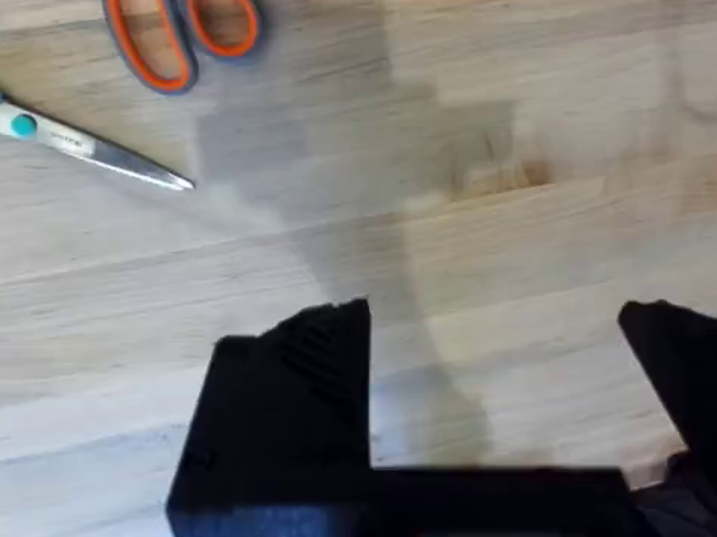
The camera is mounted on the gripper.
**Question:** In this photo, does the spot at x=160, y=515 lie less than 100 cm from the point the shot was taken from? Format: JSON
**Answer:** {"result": true}

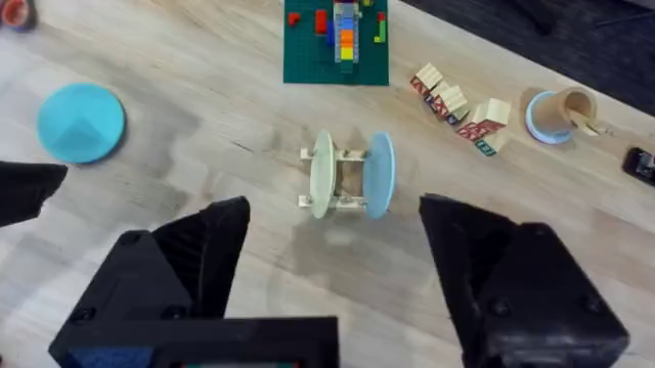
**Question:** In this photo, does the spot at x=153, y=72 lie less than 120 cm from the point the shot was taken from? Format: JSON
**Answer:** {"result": true}

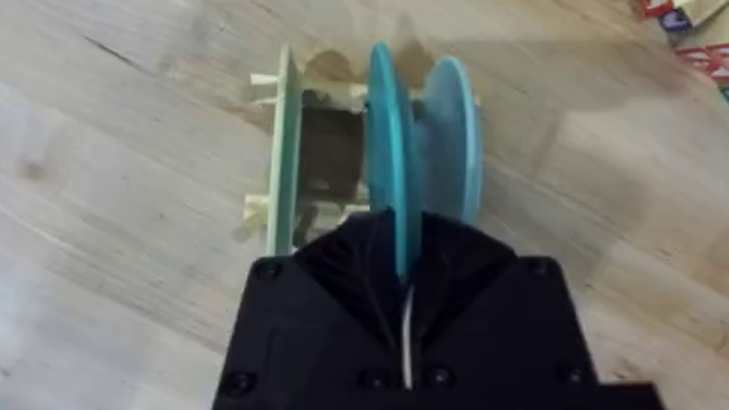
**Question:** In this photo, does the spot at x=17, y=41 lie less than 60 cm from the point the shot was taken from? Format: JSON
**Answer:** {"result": true}

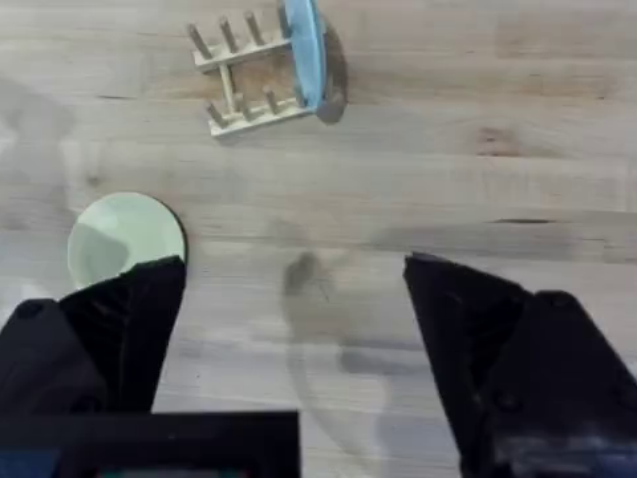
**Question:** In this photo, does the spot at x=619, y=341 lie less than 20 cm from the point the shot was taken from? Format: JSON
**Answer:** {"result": false}

